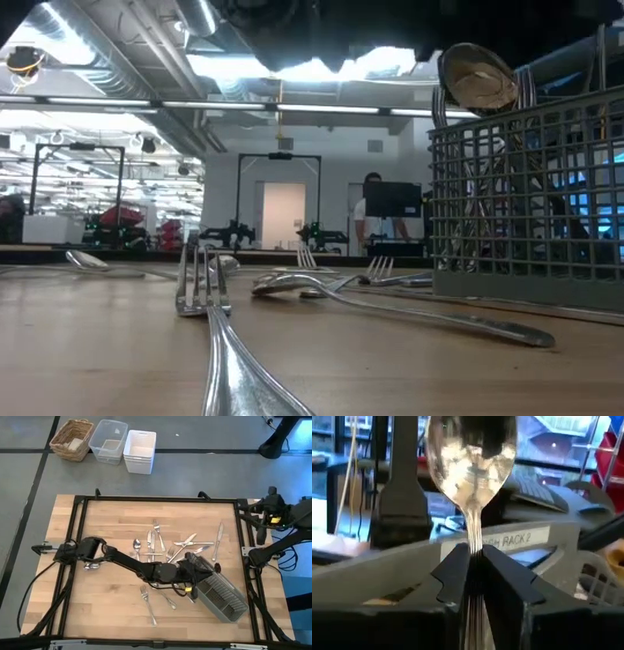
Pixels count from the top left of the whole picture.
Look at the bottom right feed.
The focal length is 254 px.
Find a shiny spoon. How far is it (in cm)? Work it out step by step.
Pixel: (473, 435)
Edges: (428, 471), (511, 471)
Size in the image = 511 - 428 = 83 px
True size ≈ 3.9 cm
Distance = focal length · true size / size in the image = 254 · 3.9 / 83 = 11.9 cm
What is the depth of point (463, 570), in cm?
7.9
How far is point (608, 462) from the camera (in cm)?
164.0
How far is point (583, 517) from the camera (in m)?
0.697
